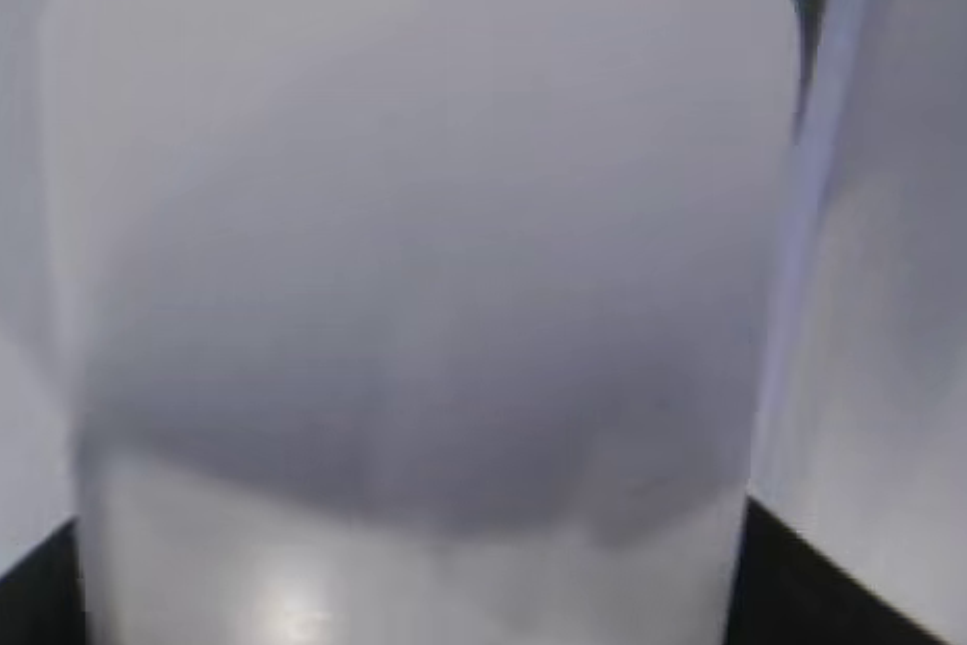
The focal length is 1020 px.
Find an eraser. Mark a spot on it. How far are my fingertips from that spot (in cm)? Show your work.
Where the fingertips would meet: at (413, 555), depth ≈ 12.1 cm
Eraser: at (419, 298), depth ≈ 8.9 cm
Forward = object depth - fingertip depth = 8.9 - 12.1 = -3.2 cm
Right of the fingertips ≈ 0.1 cm
Down from the fingertips ≈ -2.9 cm
Distance = sqrt(forward^2 + right^2 + down^2) = sqrt((-3.2)^2 + 0.1^2 + (-2.9)^2) = 4.3 cm
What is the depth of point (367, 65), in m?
0.083
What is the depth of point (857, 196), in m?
0.129
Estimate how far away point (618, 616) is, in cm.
10.1
